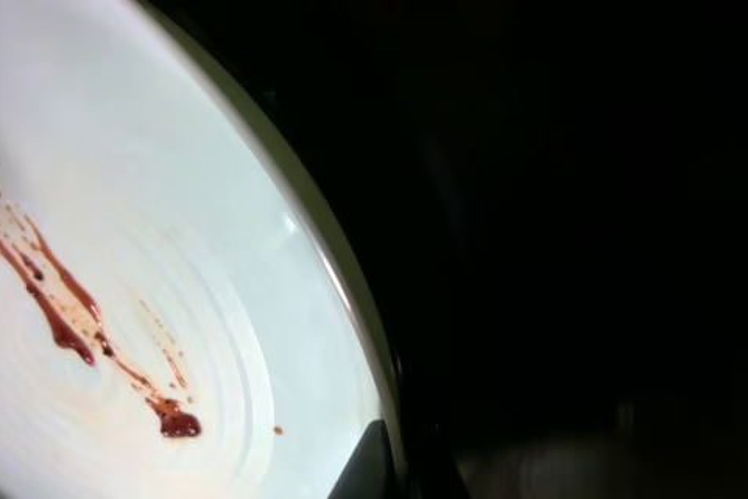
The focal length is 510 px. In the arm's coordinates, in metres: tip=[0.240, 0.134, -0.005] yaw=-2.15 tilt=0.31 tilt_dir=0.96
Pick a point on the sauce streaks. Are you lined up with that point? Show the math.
Sauce streaks: pixel (58, 304)
Spot straight below the gripper: (405, 440)
Offset right in the image: about -0.082 m
Offset up in the image: about 0.019 m
Image right, in the arm's axes = (cos(yaw), sin(yaw)) = (cos(-2.15), sin(-2.15)) = (-0.547, -0.837)
Image up, in the arm's axes = (-sin(yaw), cos(yaw)) = (0.837, -0.547)
Move = offset right * image right + offset up * image up = -0.082 * (-0.547, -0.837) + 0.019 * (0.837, -0.547) = (0.061, 0.058) m
New position = tip + move = (0.240, 0.134) + (0.061, 0.058) = (0.301, 0.192) m
Length of the move = sqrt(0.061^2 + 0.058^2) = 0.084 m
Lined up (within 0.02 m)? 0.084 >= 0.02, so no
